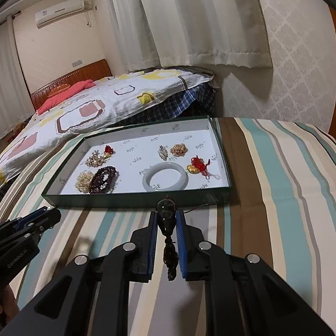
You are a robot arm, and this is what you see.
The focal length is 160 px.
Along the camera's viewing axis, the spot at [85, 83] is 1.750 m out.
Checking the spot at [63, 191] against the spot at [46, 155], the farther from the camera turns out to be the spot at [46, 155].
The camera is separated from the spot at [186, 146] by 0.315 m.
